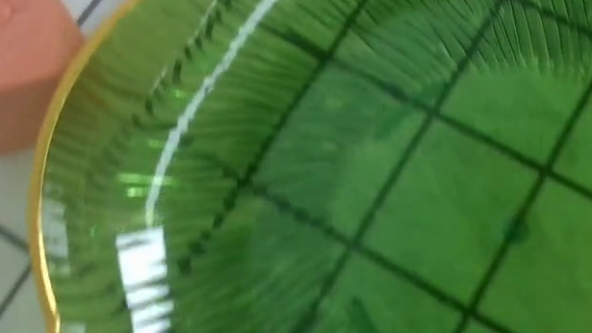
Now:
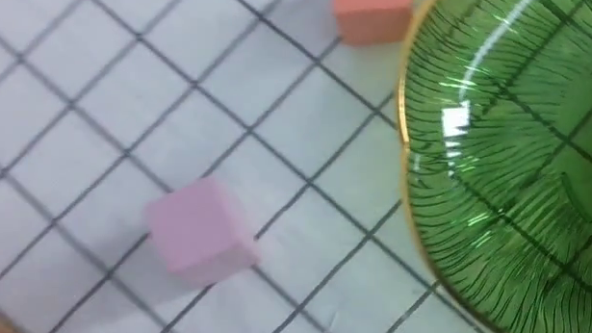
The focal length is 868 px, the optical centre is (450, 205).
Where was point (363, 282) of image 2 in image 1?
out of view
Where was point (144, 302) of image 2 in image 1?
out of view
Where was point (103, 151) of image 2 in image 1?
out of view
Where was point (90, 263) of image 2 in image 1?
out of view
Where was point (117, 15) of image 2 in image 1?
out of view
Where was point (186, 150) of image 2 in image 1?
out of view
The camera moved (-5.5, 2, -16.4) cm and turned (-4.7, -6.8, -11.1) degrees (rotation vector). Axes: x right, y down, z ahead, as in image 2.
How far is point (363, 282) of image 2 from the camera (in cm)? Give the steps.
Same point in image 1: out of view, so can't triangulate
Depth ≈ 42.7 cm
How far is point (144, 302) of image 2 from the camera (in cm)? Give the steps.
Same point in image 1: out of view, so can't triangulate
Depth ≈ 43.6 cm
